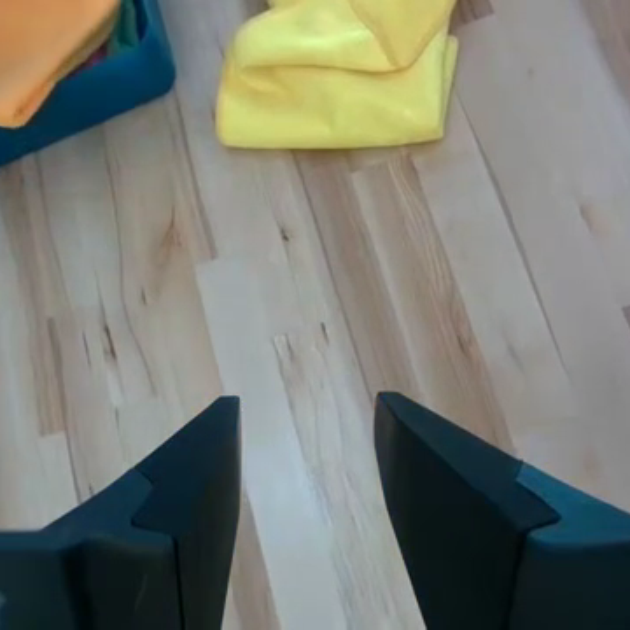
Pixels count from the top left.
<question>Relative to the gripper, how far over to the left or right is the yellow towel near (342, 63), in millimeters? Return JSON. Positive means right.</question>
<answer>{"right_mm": 51}</answer>
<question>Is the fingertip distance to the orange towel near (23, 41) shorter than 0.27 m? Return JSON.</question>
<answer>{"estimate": false}</answer>
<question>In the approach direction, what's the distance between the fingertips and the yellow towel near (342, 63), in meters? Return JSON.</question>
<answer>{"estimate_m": 0.330}</answer>
